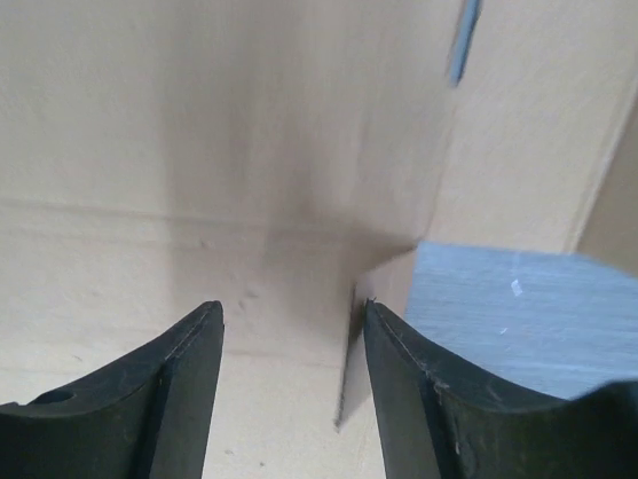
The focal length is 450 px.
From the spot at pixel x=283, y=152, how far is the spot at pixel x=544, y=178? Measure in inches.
4.0

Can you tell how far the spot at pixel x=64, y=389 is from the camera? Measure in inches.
3.0

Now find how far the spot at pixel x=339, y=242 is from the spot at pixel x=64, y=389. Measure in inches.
4.8

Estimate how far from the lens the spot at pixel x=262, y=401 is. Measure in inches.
8.3

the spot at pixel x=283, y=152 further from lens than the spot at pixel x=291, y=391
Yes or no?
No

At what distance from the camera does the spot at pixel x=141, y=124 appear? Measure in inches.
6.3

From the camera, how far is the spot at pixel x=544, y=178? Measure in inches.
7.0

